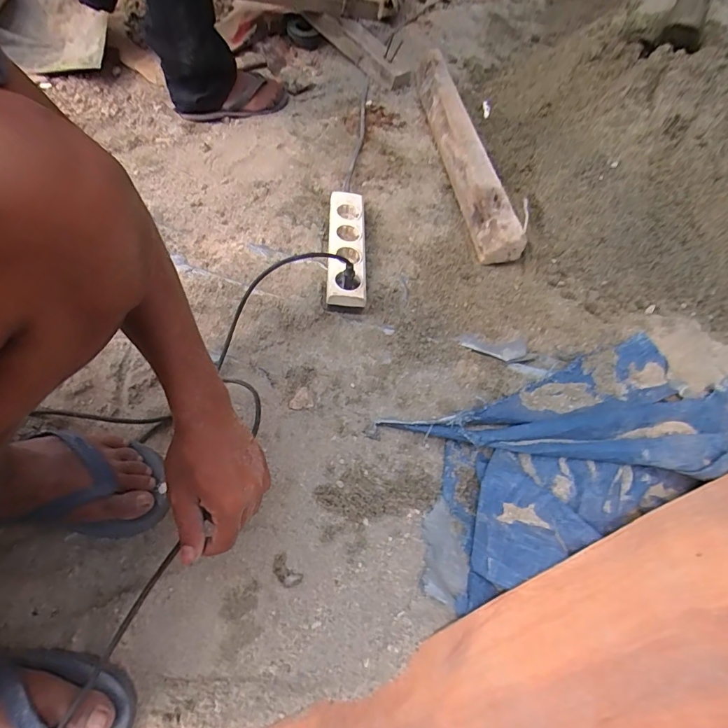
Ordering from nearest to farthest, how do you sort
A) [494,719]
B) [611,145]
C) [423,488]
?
[494,719], [423,488], [611,145]

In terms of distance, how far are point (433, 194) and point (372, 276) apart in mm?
262

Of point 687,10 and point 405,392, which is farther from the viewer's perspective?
point 687,10

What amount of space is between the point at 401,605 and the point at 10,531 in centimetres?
42.4

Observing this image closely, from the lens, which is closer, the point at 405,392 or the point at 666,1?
the point at 405,392

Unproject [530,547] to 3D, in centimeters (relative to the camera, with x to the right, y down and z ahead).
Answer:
(19.6, 21.6, 50.0)

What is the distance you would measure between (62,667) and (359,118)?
1.02 m

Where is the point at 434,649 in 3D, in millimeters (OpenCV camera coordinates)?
(72, 293, 435)

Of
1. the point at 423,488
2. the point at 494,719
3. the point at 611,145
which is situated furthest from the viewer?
the point at 611,145

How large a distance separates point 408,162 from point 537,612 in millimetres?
779

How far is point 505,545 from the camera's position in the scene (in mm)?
499

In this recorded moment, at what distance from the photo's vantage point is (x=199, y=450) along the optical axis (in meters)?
0.35

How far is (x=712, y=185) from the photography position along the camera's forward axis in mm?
692

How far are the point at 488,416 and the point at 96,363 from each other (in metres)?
0.53

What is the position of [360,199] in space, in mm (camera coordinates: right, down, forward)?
(-7, -285, 734)

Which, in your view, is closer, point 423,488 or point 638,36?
point 423,488

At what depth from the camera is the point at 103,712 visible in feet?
1.22

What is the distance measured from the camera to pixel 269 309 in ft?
2.13

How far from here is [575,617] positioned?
1.493 feet

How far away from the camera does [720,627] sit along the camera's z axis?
457mm

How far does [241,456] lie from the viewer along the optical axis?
371 millimetres

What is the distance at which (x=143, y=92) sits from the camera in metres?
0.93

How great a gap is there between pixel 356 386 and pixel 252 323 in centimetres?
18.5
